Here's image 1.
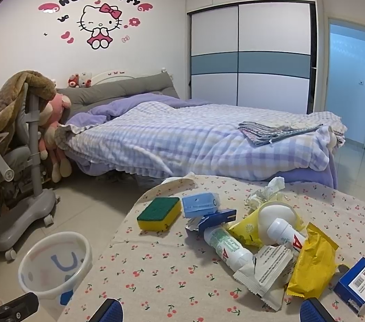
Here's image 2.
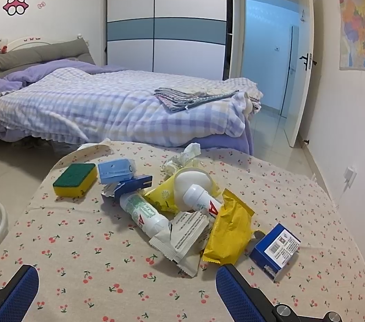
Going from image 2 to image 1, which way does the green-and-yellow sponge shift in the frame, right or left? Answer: right
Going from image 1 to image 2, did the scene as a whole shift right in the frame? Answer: no
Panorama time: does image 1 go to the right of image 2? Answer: no
